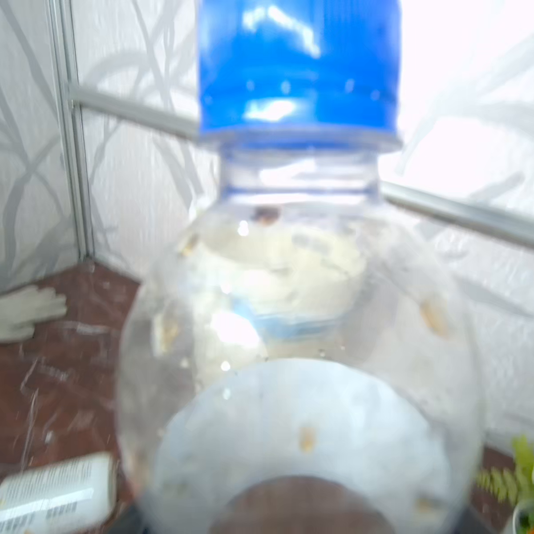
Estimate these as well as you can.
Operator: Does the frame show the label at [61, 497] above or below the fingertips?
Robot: below
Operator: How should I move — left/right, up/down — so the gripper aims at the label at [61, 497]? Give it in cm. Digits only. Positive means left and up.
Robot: (24.7, -26.1)
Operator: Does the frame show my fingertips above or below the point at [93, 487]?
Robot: above
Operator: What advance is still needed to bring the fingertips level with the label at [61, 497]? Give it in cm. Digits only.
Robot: 12.5
